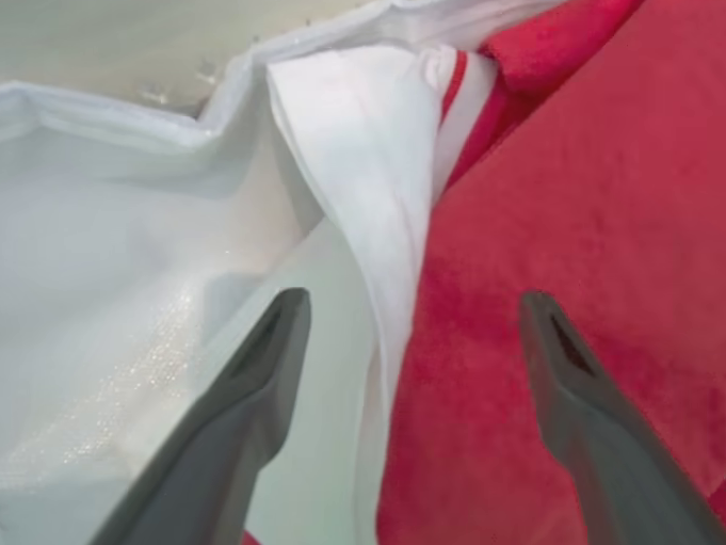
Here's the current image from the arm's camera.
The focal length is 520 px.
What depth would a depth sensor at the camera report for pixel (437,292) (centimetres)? roughly 11.4 cm
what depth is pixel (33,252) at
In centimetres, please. roughly 12.6 cm
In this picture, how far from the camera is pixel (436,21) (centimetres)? roughly 13.1 cm
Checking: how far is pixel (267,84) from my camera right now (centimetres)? roughly 12.4 cm
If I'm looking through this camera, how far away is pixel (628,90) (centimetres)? roughly 11.6 cm
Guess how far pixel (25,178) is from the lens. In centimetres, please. roughly 11.3 cm
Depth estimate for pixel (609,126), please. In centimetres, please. roughly 11.4 cm
